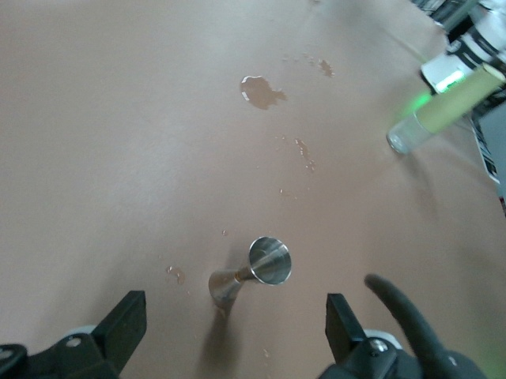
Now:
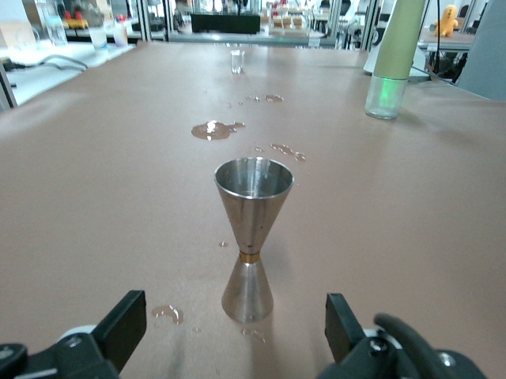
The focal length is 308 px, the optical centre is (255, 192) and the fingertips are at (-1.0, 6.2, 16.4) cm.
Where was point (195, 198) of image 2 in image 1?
[218, 177]
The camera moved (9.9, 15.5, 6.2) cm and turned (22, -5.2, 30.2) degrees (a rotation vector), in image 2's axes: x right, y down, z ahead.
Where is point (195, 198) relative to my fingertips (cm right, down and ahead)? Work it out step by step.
Match in image 1: (218, 177)
Lens distortion: small
Corrected for the turn = (218, 177) rotated by (-22, 5.2, -30.2) degrees = (273, 308)
Disparity in y = 308 − 198 = 110 px
Pixels from centre = 308 − 192 = 116 px
Depth = (focal length × move down − pixels from centre × move ahead) / disparity = (308 × 15.5 − 116 × 6.2) / 110 = (4774 − 719.2) / 110 = 4054.8 / 110 = 36.9 cm
Right of the camera = (x − centre x) × depth / focal length = (195 − 255) × 36.9 / 308 = -7.2 cm
Down from the camera = (y − centre y) × depth / focal length = (198 − 192) × 36.9 / 308 = 0.7 cm
From the fingertips = (right, down, depth) − fingertips = (-7.2, 0.7, 36.9) − (-1.0, 6.2, 16.4) = (-6.2, -5.5, 20.5) cm
If I closed now, would that point be between the fingertips? no
